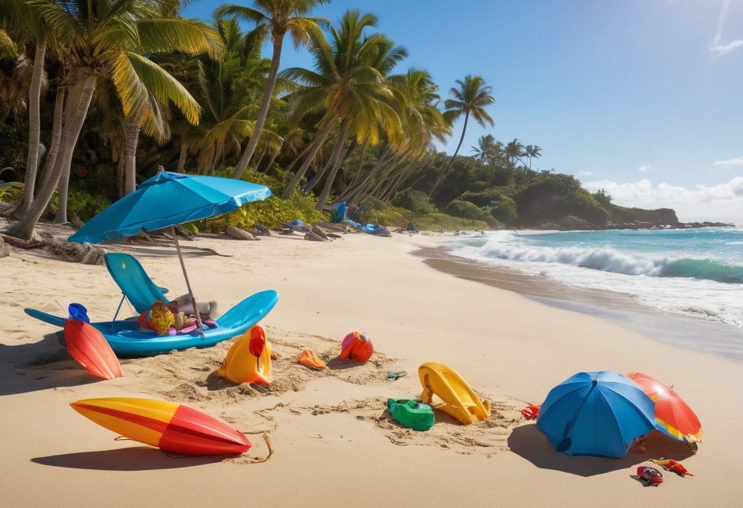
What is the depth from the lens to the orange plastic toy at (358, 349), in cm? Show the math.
Opposite edges: (340, 347), (373, 347)
Physical span across the view ≈ 29.1 cm
Span in the image = 373 - 340 = 33 px
Focal length ≈ 510 px
Distance from the camera = focal length * physical span / span in the image = 510 * 29.1 / 33 = 449.7 cm
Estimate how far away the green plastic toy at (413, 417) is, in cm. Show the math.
Opposite edges: (388, 412), (434, 417)
Physical span across the view ≈ 29.1 cm
Span in the image = sqrt((434 - 388)^2 + (417 - 412)^2) = 46 px
Distance from the camera = focal length * physical span / span in the image = 510 * 29.1 / 46 = 322.6 cm
